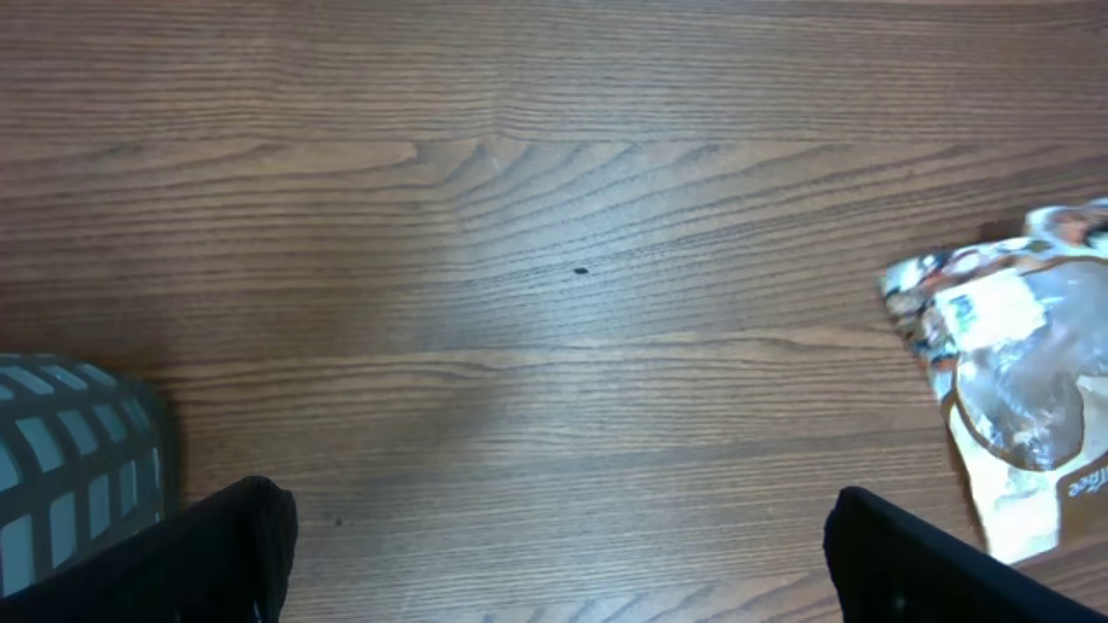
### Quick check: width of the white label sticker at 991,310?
5.6 cm

